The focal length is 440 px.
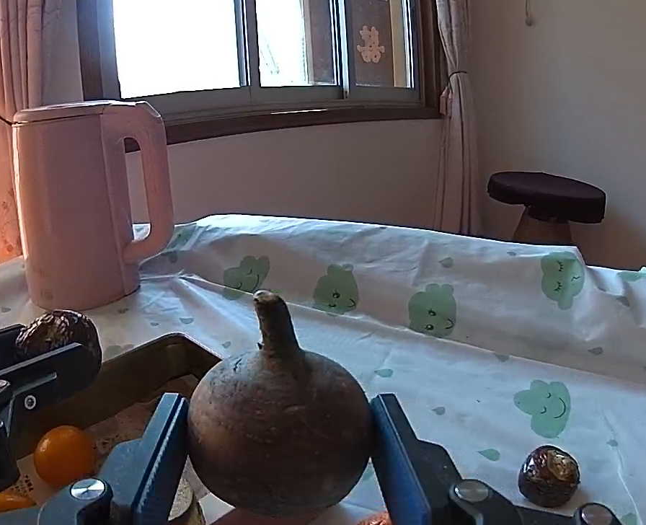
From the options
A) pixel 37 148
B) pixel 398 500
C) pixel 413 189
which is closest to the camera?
pixel 398 500

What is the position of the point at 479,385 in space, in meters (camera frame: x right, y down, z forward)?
(0.115, 0.087, 0.300)

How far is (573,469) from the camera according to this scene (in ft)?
0.637

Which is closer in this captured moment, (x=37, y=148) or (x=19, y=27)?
(x=37, y=148)

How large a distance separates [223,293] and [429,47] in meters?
2.168

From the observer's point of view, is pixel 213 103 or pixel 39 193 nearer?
pixel 39 193

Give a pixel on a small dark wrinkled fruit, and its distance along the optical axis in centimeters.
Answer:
(547,474), 19.5 centimeters

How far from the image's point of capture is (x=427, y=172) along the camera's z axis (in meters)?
2.260

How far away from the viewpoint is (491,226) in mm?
2353

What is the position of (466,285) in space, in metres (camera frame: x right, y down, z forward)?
(0.126, 0.019, 0.375)

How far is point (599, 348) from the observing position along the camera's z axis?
0.307 metres

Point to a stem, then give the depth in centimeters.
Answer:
[277,441], 9.0 centimeters

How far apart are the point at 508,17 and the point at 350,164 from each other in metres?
1.378

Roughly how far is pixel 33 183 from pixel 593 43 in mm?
2489

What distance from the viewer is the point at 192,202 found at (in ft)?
4.336

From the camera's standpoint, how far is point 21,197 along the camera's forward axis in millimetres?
384

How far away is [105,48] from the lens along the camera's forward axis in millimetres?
1004

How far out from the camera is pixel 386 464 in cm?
9.4

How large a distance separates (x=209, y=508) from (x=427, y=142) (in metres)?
2.232
